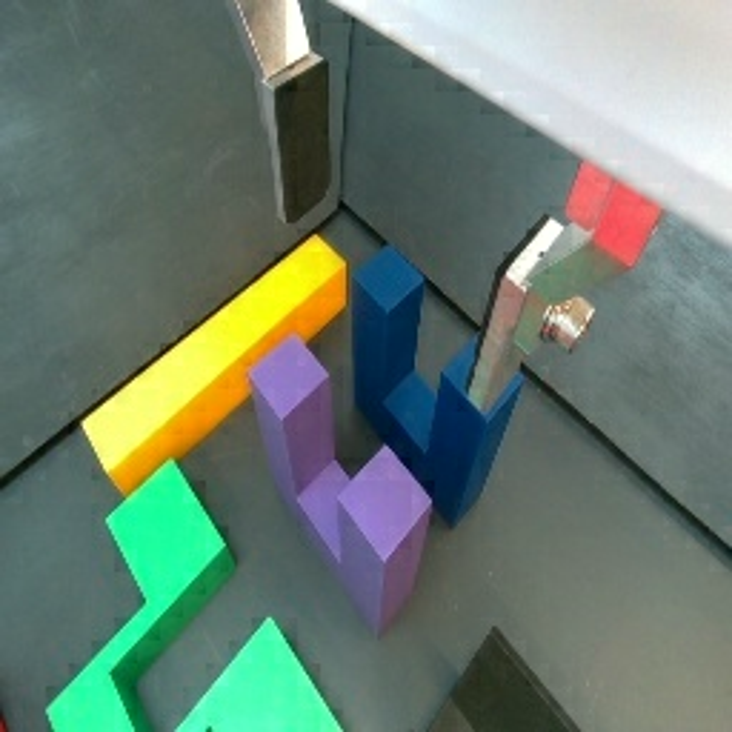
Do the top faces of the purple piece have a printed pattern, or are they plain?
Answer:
They are plain purple with no printed pattern.
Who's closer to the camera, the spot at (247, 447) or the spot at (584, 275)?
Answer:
The spot at (584, 275).
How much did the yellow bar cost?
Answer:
I can't tell its price from the photo.
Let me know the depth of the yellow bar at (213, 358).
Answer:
Looks like 0.310 m.
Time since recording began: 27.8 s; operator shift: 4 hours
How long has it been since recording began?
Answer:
27.8 s
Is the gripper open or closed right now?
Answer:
It's open.
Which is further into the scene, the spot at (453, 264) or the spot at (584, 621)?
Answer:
The spot at (453, 264) is further away.
